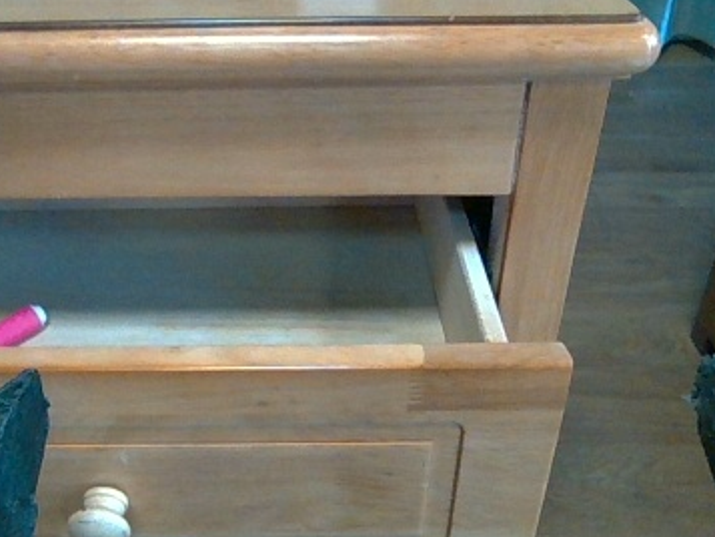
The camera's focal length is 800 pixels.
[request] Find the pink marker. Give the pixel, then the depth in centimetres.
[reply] 5,325, 46.4 centimeters
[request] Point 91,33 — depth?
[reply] Its depth is about 33.0 centimeters.
